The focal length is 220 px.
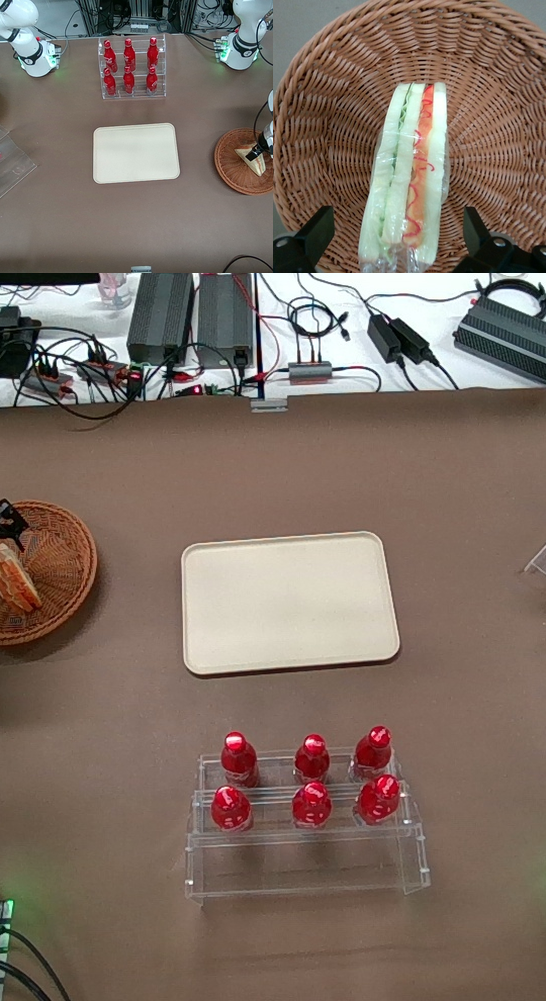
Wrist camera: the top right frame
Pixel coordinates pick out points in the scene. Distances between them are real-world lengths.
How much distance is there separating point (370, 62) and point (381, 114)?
0.171 feet

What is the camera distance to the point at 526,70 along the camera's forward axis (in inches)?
7.57

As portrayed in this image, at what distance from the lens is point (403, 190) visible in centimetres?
14.5

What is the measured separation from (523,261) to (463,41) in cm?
17.5

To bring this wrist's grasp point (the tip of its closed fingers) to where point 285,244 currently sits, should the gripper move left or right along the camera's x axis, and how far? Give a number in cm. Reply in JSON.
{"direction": "left", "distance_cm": 5.1}

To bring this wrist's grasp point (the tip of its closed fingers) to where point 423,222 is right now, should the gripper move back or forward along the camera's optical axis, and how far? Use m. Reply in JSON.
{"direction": "back", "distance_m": 0.027}

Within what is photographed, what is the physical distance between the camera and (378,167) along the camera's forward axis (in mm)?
156

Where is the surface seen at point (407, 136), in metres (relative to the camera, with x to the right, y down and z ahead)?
(-0.001, 0.000, 0.171)

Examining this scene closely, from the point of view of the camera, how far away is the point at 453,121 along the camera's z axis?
22.5 centimetres

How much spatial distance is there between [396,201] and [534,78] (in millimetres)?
159

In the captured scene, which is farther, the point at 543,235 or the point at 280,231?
the point at 280,231

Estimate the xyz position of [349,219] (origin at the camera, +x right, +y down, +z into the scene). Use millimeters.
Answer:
(-68, 95, 251)

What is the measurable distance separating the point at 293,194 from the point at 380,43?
0.541 ft

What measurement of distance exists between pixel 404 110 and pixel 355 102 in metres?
0.070

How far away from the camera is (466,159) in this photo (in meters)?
0.232

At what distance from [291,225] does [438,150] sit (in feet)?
0.520

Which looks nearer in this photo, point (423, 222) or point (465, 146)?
point (423, 222)

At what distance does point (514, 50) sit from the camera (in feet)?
0.596

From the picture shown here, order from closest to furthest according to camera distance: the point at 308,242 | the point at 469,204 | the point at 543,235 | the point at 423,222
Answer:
the point at 308,242 < the point at 423,222 < the point at 543,235 < the point at 469,204

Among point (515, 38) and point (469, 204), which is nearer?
point (515, 38)

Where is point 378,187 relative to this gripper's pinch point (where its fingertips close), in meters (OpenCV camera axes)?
(-0.014, -0.021, -0.016)

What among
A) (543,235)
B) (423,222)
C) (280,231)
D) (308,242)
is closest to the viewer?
(308,242)

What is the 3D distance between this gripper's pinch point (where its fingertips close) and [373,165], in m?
0.038

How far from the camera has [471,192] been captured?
239 millimetres

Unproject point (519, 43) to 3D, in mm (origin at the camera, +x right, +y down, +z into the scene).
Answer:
(89, -75, 177)

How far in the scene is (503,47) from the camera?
0.188 meters

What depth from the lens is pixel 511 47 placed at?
182mm
